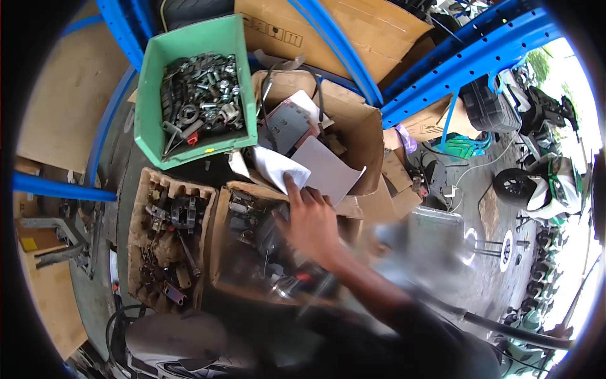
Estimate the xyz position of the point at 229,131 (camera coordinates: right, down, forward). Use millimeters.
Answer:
(-157, -126, 336)

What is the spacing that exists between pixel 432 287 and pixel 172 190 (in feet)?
3.669

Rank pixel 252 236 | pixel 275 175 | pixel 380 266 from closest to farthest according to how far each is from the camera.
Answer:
pixel 275 175 < pixel 252 236 < pixel 380 266

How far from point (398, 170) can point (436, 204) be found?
0.354 m

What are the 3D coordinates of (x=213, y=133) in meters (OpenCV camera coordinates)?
(-0.185, -0.121, 0.324)

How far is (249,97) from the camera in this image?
9.48 inches

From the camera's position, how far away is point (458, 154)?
71.4cm

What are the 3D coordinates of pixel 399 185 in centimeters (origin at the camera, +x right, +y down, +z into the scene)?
(27.7, -3.6, 55.8)

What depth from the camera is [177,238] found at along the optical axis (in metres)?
0.430

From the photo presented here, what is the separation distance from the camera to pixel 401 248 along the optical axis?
2.278 ft

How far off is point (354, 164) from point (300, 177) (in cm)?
21.2

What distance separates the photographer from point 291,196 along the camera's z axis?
1.099ft

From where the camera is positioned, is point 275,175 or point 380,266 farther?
point 380,266

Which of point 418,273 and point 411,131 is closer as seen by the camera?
point 411,131

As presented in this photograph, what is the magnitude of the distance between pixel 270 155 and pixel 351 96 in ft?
0.792

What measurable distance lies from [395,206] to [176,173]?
680 millimetres

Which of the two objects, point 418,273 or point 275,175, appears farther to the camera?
point 418,273

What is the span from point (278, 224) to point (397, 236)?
52.6 cm

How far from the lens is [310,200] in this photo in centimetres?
35.0

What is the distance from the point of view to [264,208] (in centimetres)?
54.4

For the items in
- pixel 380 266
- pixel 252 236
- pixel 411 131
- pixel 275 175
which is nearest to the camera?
pixel 275 175

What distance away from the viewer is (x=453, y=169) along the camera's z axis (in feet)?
2.651

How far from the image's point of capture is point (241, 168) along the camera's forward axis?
13.31 inches
